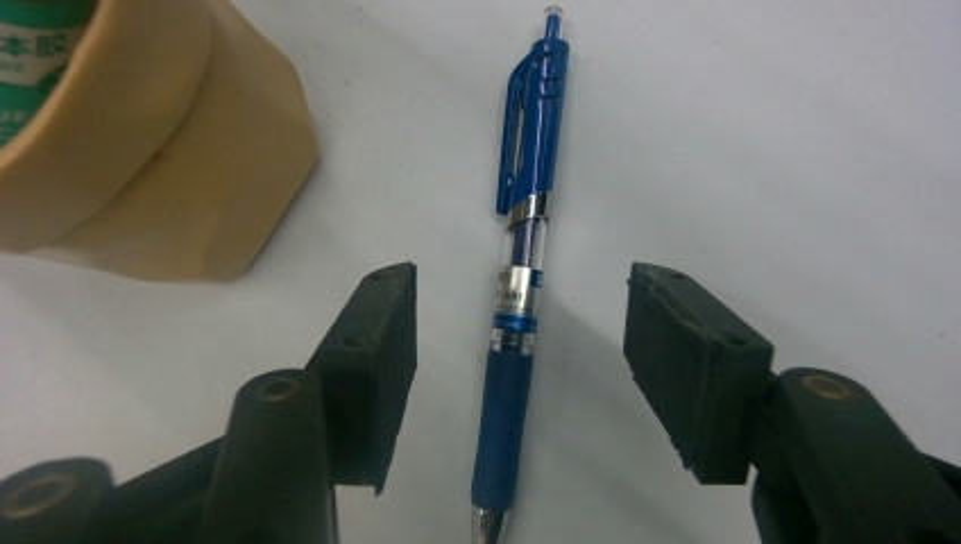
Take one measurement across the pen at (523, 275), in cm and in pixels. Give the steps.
Real size: about 1.1 cm
Opposite edges: (498, 273), (541, 278)
Size in pixels = sqrt((541 - 498)^2 + (278 - 273)^2) = 43 px
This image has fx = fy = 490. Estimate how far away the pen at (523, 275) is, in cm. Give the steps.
Depth = focal length * real size / size in pixels = 490 * 1.1 / 43 = 12.5 cm
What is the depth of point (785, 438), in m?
0.063
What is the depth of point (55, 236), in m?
0.081
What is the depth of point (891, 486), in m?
0.050
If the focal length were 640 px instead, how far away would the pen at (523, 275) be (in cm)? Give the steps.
Depth = focal length * real size / size in pixels = 640 * 1.1 / 43 = 16.4 cm
